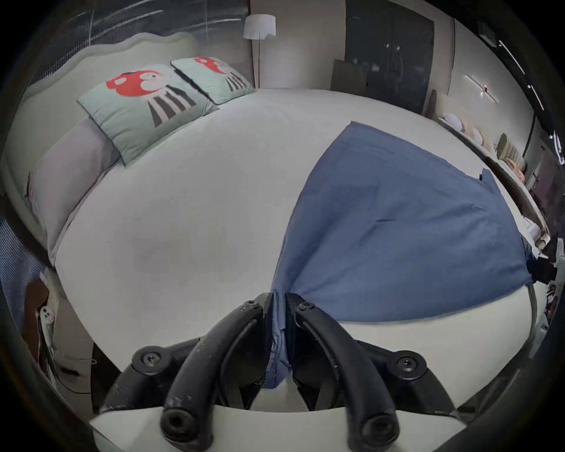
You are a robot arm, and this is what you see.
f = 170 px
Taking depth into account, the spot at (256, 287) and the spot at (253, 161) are 18.0 centimeters apart.
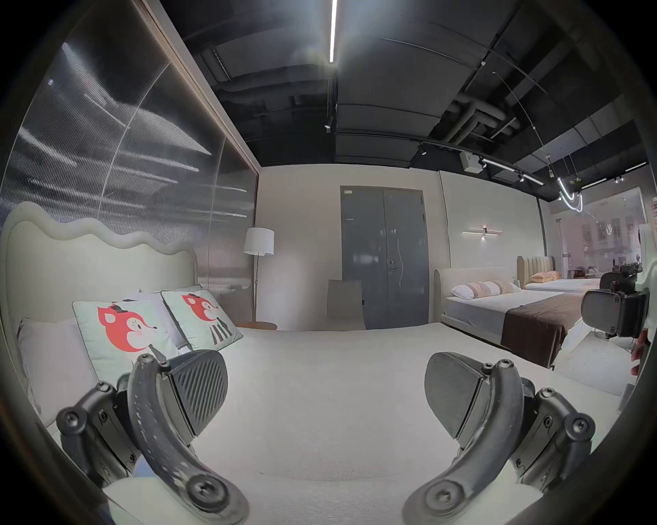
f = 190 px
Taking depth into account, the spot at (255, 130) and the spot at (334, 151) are 175.3 centimeters apart.
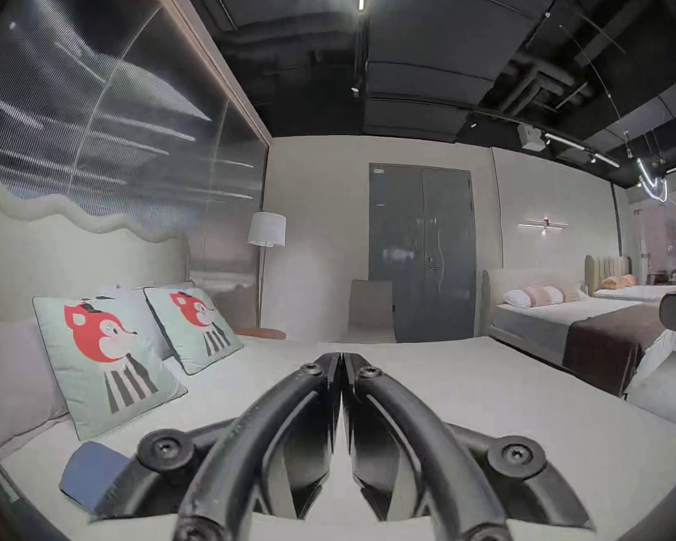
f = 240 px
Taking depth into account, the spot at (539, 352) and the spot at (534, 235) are 200.2 centimeters apart.
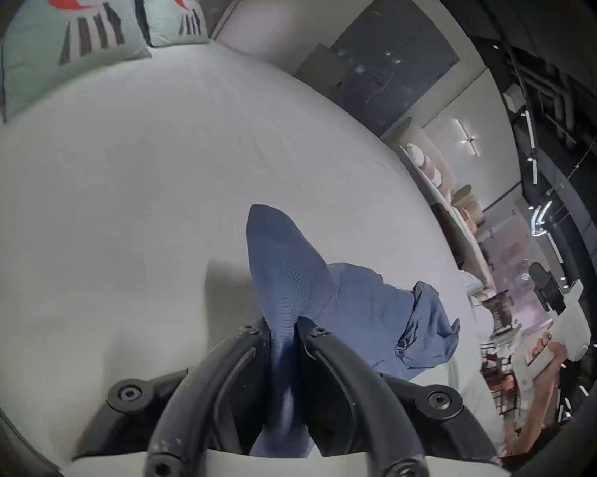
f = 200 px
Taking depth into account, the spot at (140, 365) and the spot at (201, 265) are 10.1 centimeters apart.
